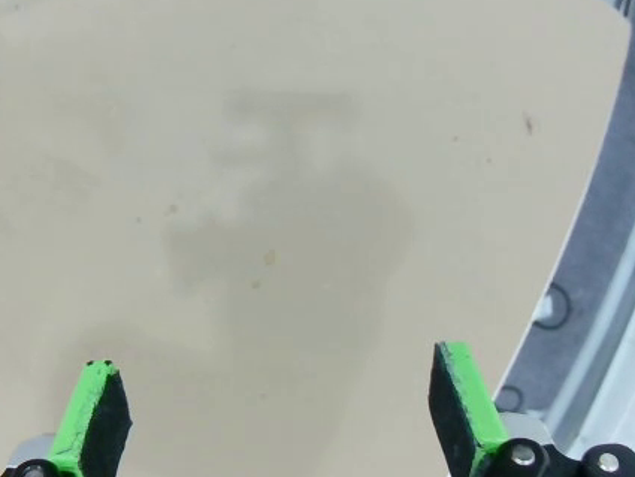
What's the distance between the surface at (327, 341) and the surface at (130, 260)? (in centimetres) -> About 16.1 centimetres.
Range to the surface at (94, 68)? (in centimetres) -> Roughly 34.9 centimetres from the viewpoint.
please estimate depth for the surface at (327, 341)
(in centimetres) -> The surface at (327, 341) sits about 41.2 centimetres away.
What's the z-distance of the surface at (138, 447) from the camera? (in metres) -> Around 0.403 metres.
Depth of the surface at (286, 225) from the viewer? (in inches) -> Approximately 15.4 inches.
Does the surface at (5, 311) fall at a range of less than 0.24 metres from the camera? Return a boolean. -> False
